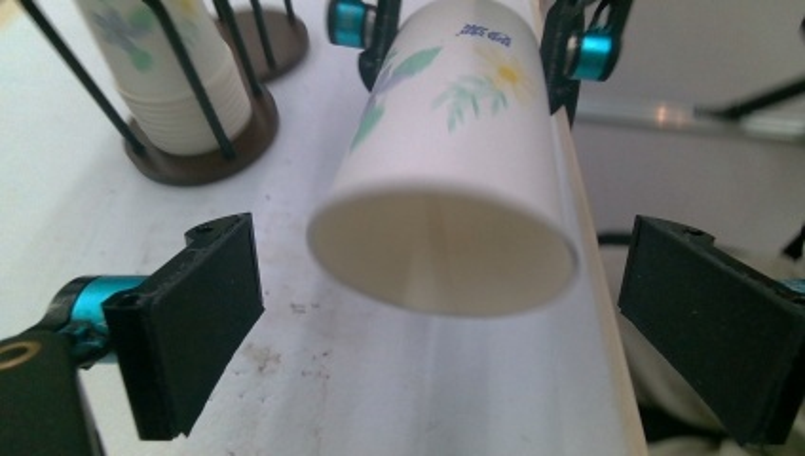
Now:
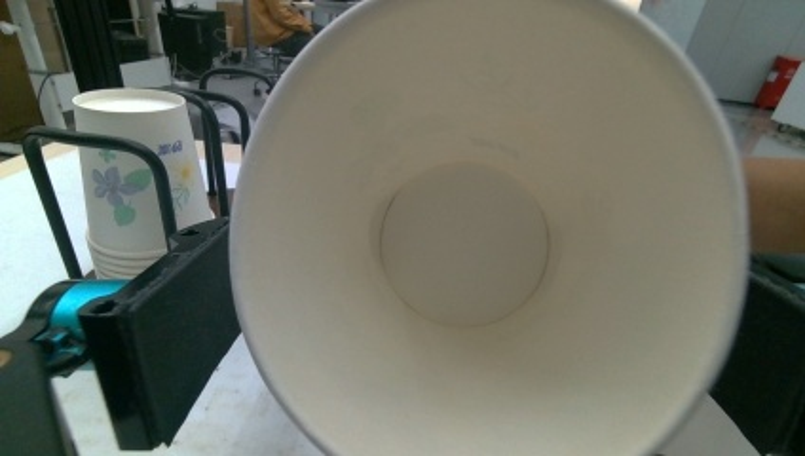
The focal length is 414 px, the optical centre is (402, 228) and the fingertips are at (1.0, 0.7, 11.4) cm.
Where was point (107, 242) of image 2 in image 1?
[135, 89]
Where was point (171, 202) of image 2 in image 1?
[183, 43]
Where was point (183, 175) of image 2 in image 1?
[184, 7]
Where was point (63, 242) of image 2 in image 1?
[92, 89]
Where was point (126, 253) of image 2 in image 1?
[157, 100]
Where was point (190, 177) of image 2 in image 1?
[192, 8]
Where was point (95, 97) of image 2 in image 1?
out of view
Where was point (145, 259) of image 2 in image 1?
[176, 104]
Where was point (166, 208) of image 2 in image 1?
[179, 50]
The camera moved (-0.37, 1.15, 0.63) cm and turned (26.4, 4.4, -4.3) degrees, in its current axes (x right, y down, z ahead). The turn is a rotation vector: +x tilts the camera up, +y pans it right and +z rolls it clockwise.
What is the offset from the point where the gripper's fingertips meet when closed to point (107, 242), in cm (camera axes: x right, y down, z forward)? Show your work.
Match in image 1: (135, 89)
Lens distortion: small
Corrected for the turn = (135, 89) rotated by (-26.4, -4.4, 4.3) degrees = (108, 262)
Disparity in y = 262 - 242 = 20 px
Pixels from centre = 262 - 228 = 34 px
Depth = (focal length * move down - pixels from centre * move ahead) / disparity = (414 * 1.15 - 34 * 0.63) / 20 = (476.1 - 21.42) / 20 = 454.68 / 20 = 22.7 cm
Right of the camera ≈ -16.4 cm
Down from the camera ≈ 0.8 cm
Offset = (right, down, depth) - fingertips = (-16.4, 0.8, 22.7) - (1.0, 0.7, 11.4) = (-17.4, 0.1, 11.3) cm
Is that point where the fingertips would close? no
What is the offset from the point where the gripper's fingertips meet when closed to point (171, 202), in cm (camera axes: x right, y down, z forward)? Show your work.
Match in image 1: (183, 43)
Lens distortion: small, but the shift is too small to rely on once the turn is undone
Depth by eye ≈ 21.7 cm
Right of the camera = (x - centre x) * depth / focal length = (171 - 402) * 21.7 / 414 = -12.1 cm
Down from the camera = (y - centre y) * depth / focal length = (202 - 228) * 21.7 / 414 = -1.4 cm
Offset = (right, down, depth) - fingertips = (-12.1, -1.4, 21.7) - (1.0, 0.7, 11.4) = (-13.1, -2.1, 10.3) cm
Is that point where the fingertips would close? no
